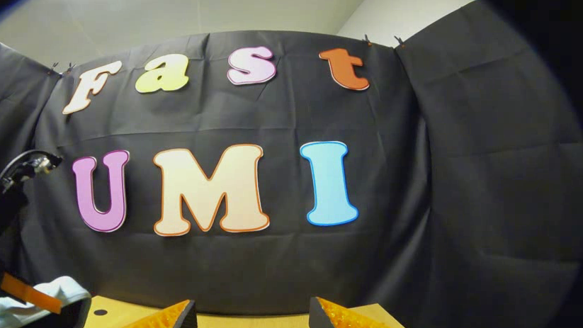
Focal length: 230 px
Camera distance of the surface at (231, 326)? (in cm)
50.5 centimeters

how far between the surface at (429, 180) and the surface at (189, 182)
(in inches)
37.5 inches

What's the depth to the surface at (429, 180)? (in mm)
872 millimeters

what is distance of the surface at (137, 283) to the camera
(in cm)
53.5 centimeters

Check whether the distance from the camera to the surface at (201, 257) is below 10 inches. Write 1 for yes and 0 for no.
0

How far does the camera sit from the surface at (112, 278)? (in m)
0.517 meters

